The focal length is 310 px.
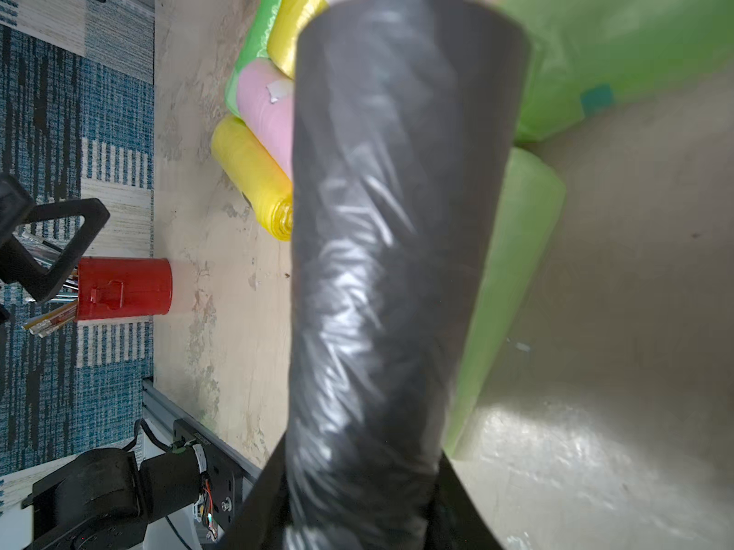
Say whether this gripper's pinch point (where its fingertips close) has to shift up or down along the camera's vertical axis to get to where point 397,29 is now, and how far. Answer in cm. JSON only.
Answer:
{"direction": "up", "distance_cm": 8.9}

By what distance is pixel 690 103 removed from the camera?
11.7 cm

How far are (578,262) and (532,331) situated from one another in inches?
1.38

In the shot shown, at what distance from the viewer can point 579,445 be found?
0.450 feet

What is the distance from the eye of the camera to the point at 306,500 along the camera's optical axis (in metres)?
0.07

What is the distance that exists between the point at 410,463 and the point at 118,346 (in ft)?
2.37

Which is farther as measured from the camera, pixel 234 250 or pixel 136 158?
pixel 136 158

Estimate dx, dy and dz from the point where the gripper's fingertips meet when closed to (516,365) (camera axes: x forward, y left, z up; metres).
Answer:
(0.059, -0.076, 0.009)

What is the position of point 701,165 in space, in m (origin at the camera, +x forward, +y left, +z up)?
(0.115, -0.119, 0.037)

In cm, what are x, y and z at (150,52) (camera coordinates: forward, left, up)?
(63.3, 46.0, 44.2)

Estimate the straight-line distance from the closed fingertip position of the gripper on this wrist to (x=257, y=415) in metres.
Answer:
0.26

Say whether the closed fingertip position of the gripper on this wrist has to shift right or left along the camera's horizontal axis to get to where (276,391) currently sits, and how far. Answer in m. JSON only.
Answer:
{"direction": "left", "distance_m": 0.083}

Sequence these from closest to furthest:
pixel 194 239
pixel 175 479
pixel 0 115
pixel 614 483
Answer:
pixel 614 483 → pixel 175 479 → pixel 194 239 → pixel 0 115

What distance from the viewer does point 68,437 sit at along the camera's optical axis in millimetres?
530

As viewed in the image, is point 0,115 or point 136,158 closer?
point 0,115

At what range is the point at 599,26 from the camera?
0.10 metres

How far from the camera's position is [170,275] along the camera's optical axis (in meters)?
0.50

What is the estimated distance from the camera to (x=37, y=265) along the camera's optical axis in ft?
0.70

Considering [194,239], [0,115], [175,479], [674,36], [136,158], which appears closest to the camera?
[674,36]

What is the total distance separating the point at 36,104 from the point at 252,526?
0.77m

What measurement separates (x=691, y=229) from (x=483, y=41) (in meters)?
0.12

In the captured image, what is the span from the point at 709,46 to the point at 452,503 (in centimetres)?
13.6

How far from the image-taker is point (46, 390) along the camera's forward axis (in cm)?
50.9

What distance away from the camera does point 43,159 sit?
0.51 metres

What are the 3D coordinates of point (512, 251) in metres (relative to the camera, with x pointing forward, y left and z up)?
(0.122, -0.056, 0.008)

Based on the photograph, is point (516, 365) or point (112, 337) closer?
point (516, 365)

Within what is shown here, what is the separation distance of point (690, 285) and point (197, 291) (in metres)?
0.47
